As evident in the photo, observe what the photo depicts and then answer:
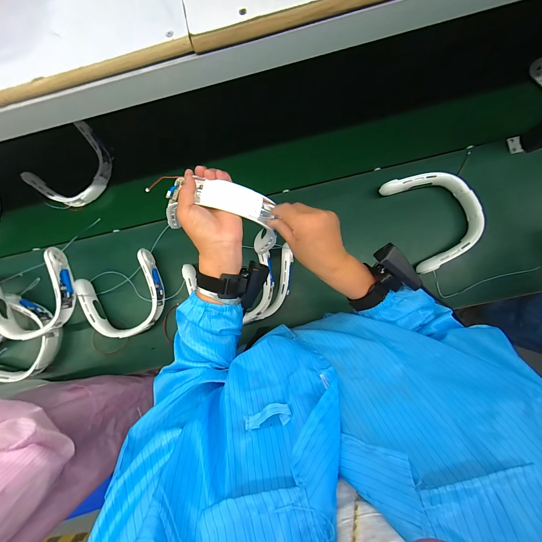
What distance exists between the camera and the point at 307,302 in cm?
69.4

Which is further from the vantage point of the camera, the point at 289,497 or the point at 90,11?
the point at 90,11

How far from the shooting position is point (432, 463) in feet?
0.62

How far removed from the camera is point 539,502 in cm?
15.1

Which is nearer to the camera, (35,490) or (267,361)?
(267,361)

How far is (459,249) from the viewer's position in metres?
0.68

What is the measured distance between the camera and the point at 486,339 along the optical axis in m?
0.32

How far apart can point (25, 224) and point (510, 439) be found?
1.22 metres

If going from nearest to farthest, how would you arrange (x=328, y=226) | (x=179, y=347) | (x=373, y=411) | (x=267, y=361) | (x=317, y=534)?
(x=317, y=534) → (x=373, y=411) → (x=267, y=361) → (x=328, y=226) → (x=179, y=347)

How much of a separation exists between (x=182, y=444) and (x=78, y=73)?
39.1cm

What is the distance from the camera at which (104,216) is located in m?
0.81

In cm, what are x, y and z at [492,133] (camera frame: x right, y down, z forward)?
(62.6, -39.0, 75.4)

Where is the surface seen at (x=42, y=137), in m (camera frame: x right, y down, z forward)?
(-0.664, -0.388, 0.775)

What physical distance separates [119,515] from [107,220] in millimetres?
784

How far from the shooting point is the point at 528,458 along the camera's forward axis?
174mm

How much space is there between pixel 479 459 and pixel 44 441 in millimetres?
543

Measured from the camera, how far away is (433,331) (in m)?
0.37

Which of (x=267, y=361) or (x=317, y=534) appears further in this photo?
(x=267, y=361)

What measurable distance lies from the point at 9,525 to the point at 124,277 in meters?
0.53

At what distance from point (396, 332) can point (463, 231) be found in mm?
603

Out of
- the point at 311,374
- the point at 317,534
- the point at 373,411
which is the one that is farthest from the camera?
the point at 311,374

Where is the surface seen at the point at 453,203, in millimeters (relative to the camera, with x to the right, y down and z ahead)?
(512, -190, 749)

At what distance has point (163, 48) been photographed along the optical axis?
27.5 cm
